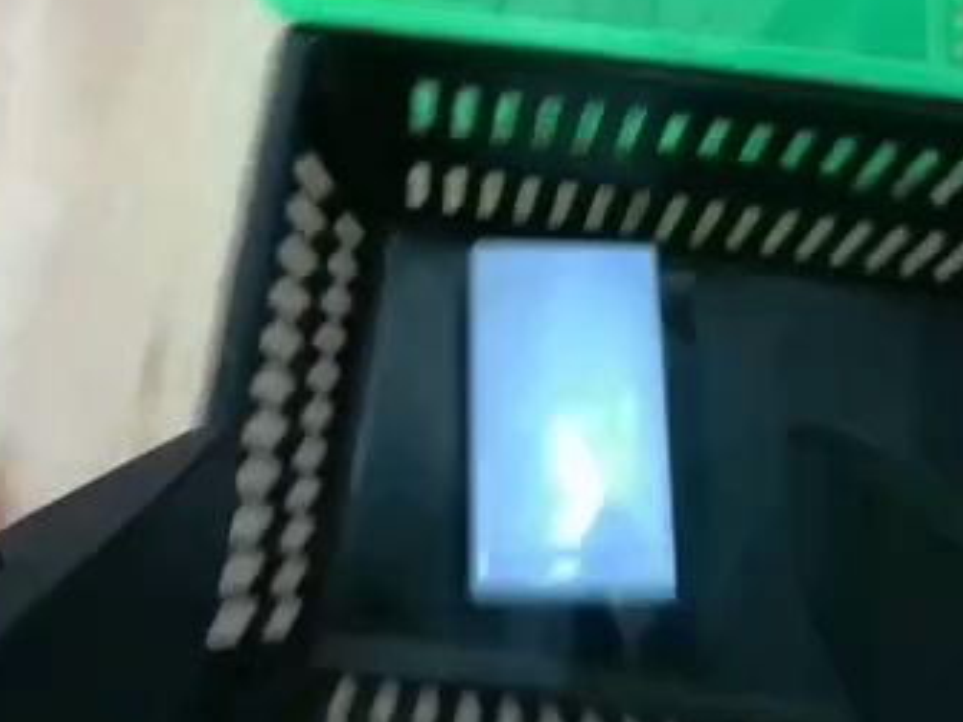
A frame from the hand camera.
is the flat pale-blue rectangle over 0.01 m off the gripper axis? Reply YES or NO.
YES
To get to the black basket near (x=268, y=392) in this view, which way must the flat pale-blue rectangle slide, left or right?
left
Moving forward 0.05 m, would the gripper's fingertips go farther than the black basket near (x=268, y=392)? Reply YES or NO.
YES
